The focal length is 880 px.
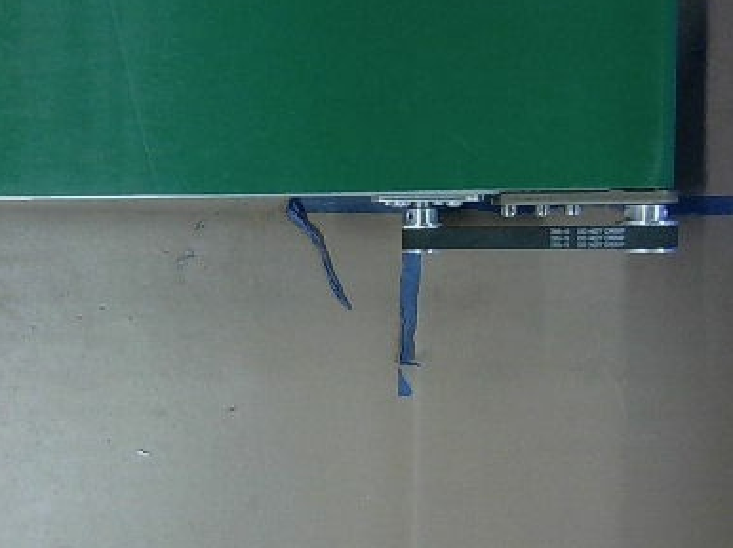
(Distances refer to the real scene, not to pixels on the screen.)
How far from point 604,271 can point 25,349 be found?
0.308 m

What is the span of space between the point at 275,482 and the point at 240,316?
0.091 m

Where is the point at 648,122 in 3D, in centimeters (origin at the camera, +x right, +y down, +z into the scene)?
(12.4, -6.7, 39.0)

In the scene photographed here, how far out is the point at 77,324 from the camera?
0.463m

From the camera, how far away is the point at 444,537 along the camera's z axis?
1.544 ft

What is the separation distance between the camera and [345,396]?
466 mm

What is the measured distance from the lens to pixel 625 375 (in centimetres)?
46.5

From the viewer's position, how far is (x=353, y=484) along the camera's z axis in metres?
0.469

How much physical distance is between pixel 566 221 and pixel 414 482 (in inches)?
6.50

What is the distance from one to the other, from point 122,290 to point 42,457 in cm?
10.1

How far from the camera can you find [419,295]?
0.463 m

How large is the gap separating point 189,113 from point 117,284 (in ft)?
0.389

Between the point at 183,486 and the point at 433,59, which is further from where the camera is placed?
the point at 183,486

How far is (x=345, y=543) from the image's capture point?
1.545ft

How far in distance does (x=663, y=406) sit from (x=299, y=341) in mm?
196

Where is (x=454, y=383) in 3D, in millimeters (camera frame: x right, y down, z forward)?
(47, 58, 466)

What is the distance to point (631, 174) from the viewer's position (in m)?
0.391

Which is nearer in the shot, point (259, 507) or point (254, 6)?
point (254, 6)

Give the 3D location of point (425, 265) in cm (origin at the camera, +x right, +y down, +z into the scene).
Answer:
(3.1, -0.4, 46.1)

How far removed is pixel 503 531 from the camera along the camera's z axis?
0.471m

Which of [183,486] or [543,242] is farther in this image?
[183,486]
